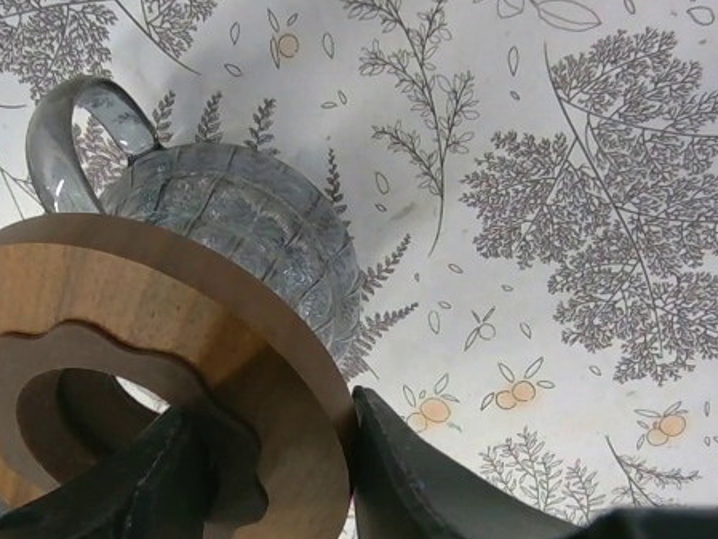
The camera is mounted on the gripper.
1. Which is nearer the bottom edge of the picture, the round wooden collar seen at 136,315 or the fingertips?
The fingertips.
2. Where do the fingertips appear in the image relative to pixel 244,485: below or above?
Above.
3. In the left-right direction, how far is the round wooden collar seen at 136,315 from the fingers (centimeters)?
Left 2.4 centimetres.
